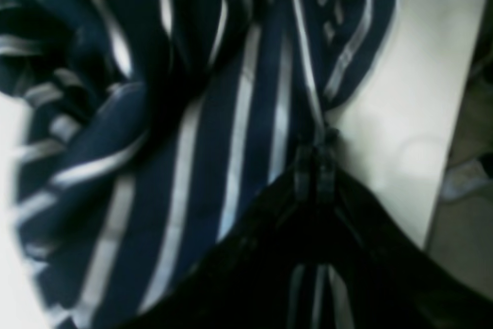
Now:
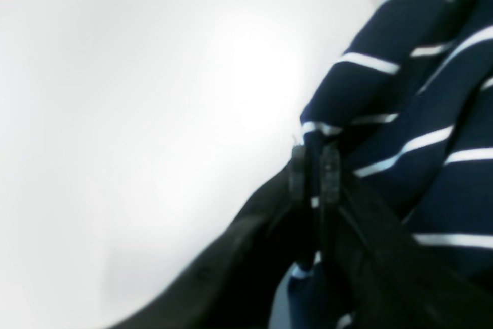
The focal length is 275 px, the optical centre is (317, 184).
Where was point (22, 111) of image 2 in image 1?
out of view
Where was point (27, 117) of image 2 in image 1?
out of view
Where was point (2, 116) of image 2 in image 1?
out of view
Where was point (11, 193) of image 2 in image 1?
out of view
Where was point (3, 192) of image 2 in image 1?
out of view
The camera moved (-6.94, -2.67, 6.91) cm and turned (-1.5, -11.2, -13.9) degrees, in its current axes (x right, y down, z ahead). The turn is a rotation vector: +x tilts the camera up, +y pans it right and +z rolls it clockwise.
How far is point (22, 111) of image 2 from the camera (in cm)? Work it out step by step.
In image 1: out of view, so can't triangulate
Estimated depth ≈ 12.3 cm
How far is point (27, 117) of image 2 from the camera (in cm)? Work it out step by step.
In image 1: out of view, so can't triangulate
Estimated depth ≈ 12.3 cm
